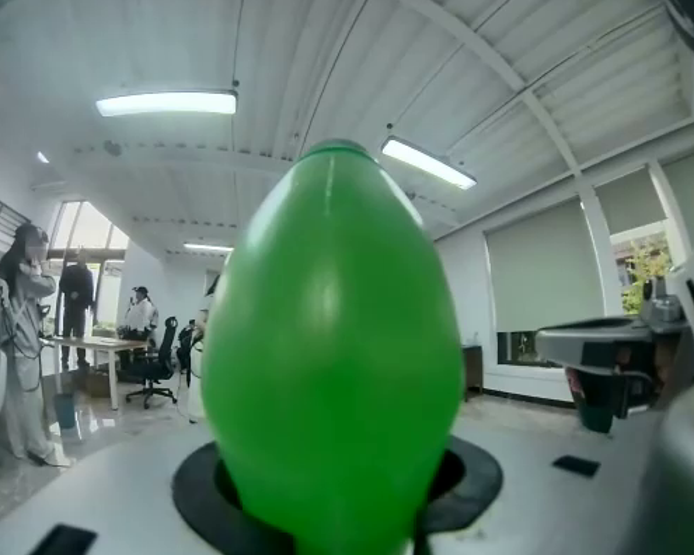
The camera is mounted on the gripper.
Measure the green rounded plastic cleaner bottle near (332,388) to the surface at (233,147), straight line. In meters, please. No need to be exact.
About 2.86m.
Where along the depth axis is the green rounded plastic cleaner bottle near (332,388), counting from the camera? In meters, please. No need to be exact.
About 0.06m.
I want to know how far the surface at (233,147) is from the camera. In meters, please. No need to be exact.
About 2.08m.
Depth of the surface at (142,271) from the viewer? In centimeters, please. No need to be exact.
About 400cm.
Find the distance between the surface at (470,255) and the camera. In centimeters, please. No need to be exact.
About 369cm.
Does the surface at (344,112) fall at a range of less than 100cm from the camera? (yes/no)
No.
